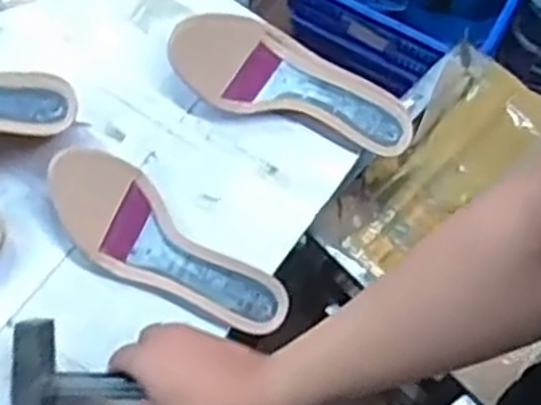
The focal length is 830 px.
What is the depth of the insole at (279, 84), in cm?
80.3
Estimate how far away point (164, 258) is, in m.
0.705
